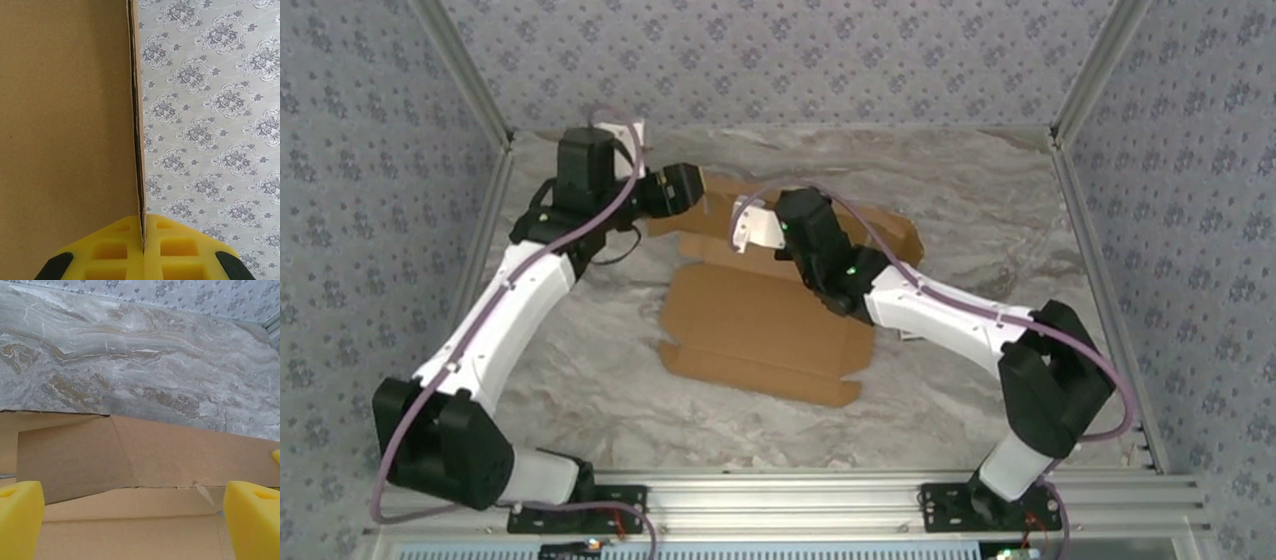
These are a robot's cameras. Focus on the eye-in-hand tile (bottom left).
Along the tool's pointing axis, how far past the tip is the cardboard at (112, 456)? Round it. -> Approx. 4 cm.
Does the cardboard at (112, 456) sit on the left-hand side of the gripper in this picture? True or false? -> True.
